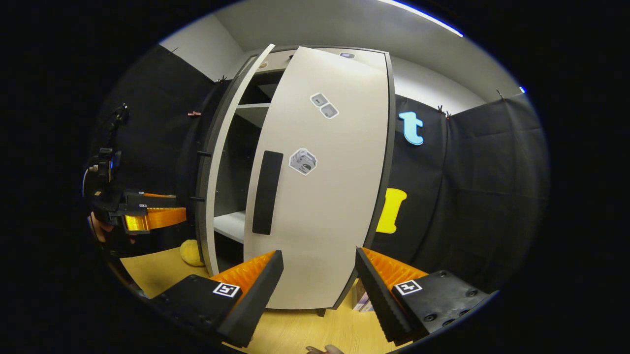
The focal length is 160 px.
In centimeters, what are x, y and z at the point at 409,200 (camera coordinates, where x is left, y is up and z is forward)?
(-60.3, -14.6, 88.5)

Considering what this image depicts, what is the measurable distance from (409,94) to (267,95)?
1.131 m

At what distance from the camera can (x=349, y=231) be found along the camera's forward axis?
0.321 metres

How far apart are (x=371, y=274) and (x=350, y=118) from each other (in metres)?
0.326

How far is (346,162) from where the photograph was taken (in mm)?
317

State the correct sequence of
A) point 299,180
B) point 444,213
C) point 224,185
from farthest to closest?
point 444,213, point 224,185, point 299,180

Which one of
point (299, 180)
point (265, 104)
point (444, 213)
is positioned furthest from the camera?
point (444, 213)

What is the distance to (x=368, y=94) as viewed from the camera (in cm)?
31.7

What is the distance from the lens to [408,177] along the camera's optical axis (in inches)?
34.97

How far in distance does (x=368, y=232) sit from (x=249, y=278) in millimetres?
294

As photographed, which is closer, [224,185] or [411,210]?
[224,185]

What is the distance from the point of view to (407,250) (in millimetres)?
878

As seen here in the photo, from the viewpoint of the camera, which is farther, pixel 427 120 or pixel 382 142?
pixel 427 120

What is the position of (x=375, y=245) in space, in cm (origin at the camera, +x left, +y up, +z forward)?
(-39.5, -48.8, 91.5)

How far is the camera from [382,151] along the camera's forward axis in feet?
1.048

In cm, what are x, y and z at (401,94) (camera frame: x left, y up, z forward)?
(-70.6, 81.1, 96.6)

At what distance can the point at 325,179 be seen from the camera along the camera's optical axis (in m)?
0.315

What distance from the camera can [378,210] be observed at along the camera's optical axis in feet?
1.056

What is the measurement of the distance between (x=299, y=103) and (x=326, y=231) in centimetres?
32.2

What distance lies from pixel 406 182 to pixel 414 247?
535mm

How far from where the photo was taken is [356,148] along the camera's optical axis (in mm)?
318

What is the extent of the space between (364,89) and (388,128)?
131mm

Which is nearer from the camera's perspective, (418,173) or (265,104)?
(265,104)
